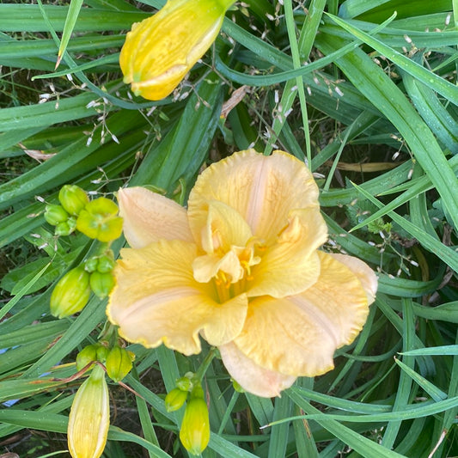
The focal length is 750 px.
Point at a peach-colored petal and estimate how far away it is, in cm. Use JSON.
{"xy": [170, 301], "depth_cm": 38.1}
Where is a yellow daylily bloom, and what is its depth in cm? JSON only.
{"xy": [241, 273], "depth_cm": 39.2}
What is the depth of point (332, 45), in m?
0.480
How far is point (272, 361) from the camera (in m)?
0.371
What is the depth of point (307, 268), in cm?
37.5
